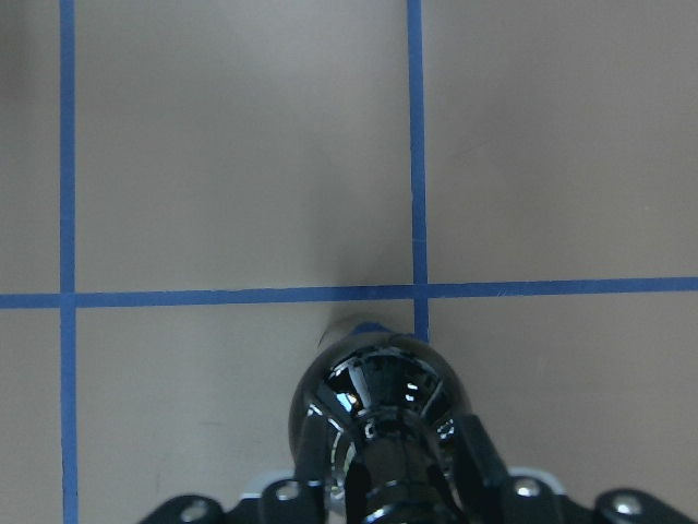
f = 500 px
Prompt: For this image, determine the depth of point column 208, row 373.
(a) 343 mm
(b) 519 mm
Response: (a) 343 mm

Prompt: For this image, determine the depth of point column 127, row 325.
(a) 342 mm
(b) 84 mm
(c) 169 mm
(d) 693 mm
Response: (a) 342 mm

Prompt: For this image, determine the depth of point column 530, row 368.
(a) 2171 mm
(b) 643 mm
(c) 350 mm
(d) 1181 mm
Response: (c) 350 mm

